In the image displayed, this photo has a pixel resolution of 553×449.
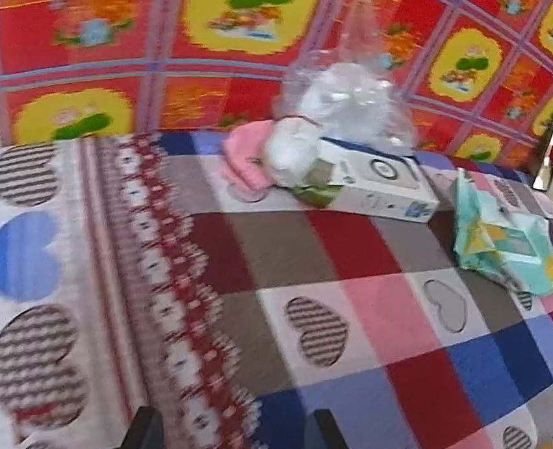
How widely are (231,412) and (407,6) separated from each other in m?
0.41

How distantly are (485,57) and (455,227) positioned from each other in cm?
24.5

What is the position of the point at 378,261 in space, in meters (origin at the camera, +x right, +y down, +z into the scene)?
(0.092, 0.031, 0.353)

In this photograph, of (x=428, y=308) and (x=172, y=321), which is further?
(x=428, y=308)

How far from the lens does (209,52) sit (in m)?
0.34

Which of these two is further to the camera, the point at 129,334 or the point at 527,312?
the point at 527,312

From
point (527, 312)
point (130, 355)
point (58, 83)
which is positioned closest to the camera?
point (130, 355)

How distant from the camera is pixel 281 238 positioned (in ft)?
1.09

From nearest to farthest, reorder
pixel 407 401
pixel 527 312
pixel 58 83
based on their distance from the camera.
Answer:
pixel 407 401 → pixel 58 83 → pixel 527 312

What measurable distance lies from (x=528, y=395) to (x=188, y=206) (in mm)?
363

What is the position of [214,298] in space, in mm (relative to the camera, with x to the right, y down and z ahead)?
(-43, 51, 272)

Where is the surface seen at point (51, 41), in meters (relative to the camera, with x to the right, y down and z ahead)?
(-0.171, -0.159, 0.262)

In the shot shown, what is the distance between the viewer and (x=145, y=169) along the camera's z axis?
339mm

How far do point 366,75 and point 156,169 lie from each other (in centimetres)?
22.9

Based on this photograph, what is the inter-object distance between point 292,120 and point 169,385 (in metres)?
0.26

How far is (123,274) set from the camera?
0.864 feet

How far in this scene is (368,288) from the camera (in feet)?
1.07

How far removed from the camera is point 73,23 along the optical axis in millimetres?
259

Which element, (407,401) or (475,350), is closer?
(407,401)

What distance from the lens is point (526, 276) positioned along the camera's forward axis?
1.278ft

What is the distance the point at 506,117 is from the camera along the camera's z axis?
54.8cm

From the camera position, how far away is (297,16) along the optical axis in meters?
0.34

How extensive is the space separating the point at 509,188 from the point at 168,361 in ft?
1.95
